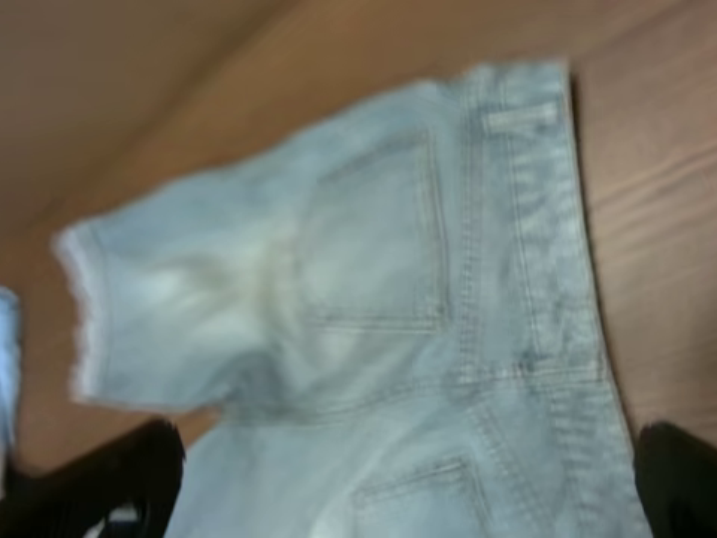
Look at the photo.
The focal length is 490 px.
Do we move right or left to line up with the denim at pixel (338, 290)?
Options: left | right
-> left
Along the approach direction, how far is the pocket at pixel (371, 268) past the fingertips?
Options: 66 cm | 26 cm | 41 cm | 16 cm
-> 26 cm
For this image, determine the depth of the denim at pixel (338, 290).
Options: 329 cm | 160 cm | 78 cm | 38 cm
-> 38 cm
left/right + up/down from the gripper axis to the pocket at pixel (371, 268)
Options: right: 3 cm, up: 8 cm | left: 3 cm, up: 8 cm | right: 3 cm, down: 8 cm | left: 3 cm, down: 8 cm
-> left: 3 cm, down: 8 cm
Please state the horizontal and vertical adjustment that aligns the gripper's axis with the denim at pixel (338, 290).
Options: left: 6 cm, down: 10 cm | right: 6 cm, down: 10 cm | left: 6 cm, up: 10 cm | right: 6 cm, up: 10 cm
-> left: 6 cm, down: 10 cm
